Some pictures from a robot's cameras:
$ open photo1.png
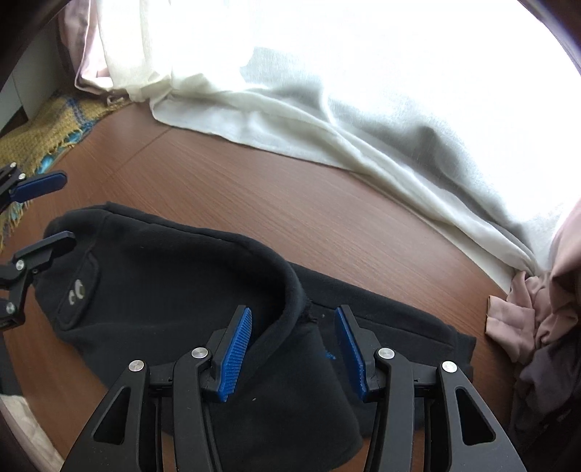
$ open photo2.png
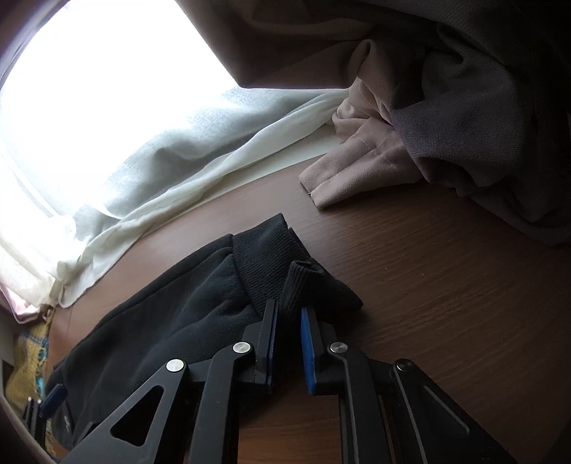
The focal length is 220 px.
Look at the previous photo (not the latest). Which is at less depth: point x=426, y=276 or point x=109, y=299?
Point x=109, y=299 is closer to the camera.
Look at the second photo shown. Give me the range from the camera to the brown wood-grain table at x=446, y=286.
12.2 centimeters from the camera.
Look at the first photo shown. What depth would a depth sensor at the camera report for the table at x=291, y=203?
Roughly 25.8 centimeters from the viewpoint.
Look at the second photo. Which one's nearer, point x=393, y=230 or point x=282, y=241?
The closer one is point x=282, y=241.
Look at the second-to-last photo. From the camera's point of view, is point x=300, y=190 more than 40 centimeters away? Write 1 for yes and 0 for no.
0
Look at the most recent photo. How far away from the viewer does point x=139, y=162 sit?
I'd estimate 30.1 centimeters.
